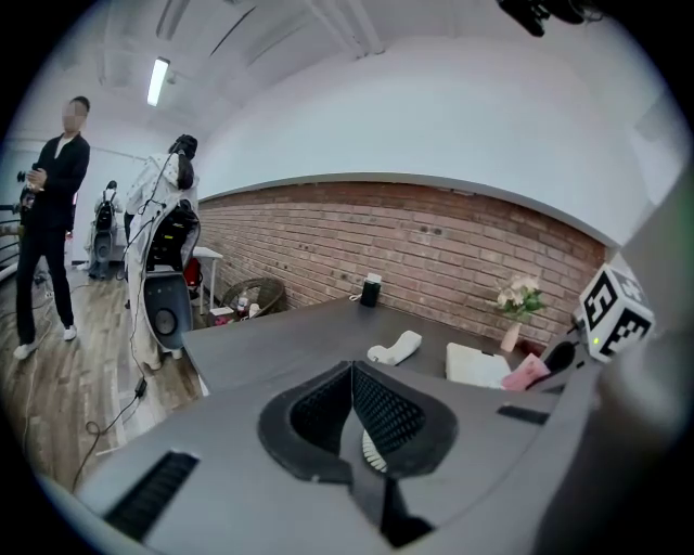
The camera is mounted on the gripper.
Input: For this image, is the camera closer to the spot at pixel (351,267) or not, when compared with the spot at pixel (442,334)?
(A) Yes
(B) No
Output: (B) No
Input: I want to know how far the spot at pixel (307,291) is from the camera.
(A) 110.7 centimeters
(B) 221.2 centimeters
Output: (A) 110.7 centimeters
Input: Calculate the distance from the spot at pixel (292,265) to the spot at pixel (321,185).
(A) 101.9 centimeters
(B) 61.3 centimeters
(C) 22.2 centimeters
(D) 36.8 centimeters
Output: (B) 61.3 centimeters
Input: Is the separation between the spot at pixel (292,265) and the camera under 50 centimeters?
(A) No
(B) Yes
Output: (A) No
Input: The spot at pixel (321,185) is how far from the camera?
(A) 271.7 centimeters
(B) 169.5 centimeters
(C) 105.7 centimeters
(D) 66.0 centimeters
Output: (C) 105.7 centimeters
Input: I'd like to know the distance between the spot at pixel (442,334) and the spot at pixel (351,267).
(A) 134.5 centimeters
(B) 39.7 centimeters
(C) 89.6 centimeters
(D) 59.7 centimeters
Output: (D) 59.7 centimeters
